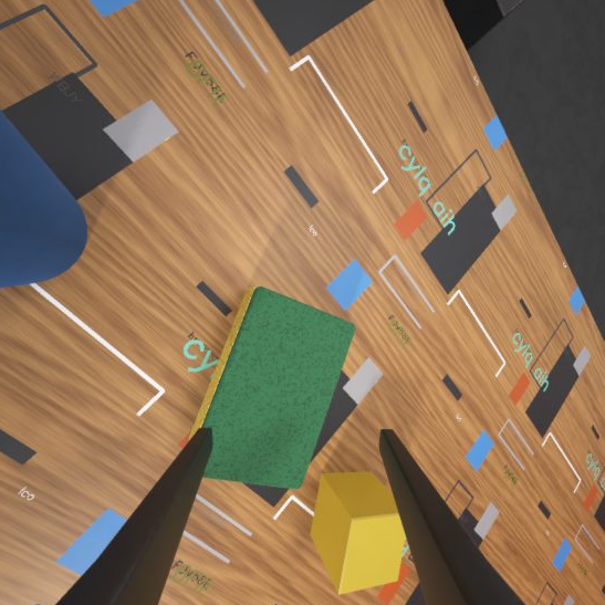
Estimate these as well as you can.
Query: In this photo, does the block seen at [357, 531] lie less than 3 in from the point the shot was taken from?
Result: No.
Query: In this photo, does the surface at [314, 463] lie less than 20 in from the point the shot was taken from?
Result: Yes.
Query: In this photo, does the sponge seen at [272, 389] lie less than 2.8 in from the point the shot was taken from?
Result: No.
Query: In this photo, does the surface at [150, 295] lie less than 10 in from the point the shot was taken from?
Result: Yes.
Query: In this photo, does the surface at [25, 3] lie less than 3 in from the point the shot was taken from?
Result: No.
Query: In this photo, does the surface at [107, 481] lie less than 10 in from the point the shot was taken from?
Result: Yes.
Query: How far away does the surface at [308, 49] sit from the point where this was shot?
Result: About 7.1 in.
